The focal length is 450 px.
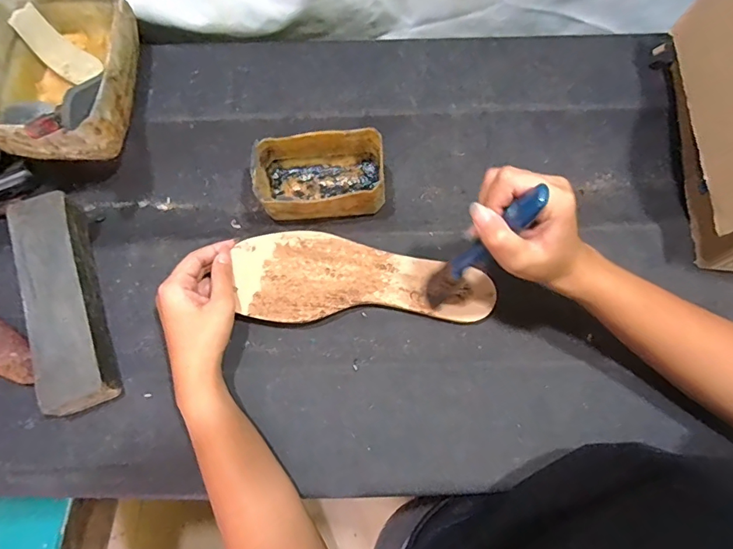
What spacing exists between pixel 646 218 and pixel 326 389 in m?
0.357

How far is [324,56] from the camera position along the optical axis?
510mm

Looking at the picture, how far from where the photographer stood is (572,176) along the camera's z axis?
489 millimetres

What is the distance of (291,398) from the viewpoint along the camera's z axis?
394 mm

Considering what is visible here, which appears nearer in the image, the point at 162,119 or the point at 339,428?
the point at 339,428

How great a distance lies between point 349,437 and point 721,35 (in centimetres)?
46.0

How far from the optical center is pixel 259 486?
0.336 m

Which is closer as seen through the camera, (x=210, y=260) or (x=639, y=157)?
(x=210, y=260)

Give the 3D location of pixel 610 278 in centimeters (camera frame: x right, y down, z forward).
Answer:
(17.4, 0.3, 31.8)

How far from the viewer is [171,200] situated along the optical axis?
1.612 ft

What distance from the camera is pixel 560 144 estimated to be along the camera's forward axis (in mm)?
485

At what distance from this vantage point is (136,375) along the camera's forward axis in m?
0.400

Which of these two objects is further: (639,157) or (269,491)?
(639,157)

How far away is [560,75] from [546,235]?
0.300 meters

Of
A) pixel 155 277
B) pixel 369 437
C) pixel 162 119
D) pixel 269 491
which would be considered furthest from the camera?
pixel 162 119

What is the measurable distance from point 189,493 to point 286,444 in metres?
0.087

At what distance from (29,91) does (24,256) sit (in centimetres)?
19.1

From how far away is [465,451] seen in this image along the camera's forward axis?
1.220 feet

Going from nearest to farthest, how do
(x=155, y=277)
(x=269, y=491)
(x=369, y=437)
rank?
(x=269, y=491) < (x=369, y=437) < (x=155, y=277)

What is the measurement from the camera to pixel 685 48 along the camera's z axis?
41.0 centimetres

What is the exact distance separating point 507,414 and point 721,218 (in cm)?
23.7

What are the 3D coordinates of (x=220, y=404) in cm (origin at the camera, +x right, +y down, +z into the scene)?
(-11.5, 10.2, 35.6)

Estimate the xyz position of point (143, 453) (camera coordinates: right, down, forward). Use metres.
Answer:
(-0.188, 0.150, 0.382)
